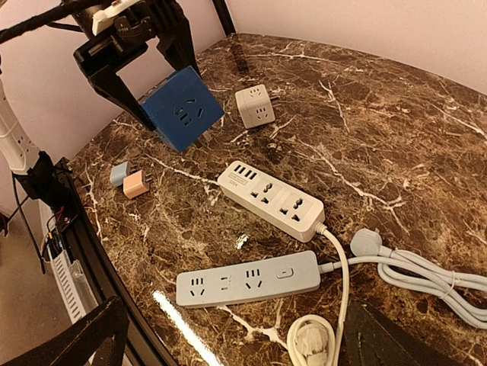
If this photo were flipped left to right, would the blue cube socket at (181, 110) appear to the left or right of the adapter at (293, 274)? -> Right.
Suppose someone stood far beyond both objects, looking straight back toward the camera. Which would be farther from them, the blue cube socket or the white socket block at (254, 104)? -> The blue cube socket.
With pixel rows counted downward from the top edge, which has the smaller row number, the white socket block at (254, 104) or the adapter? -> The white socket block.
If a box is put right beside the adapter on its left-hand side in the picture, is it horizontally closer to the blue cube socket than the adapter is? -> Yes.
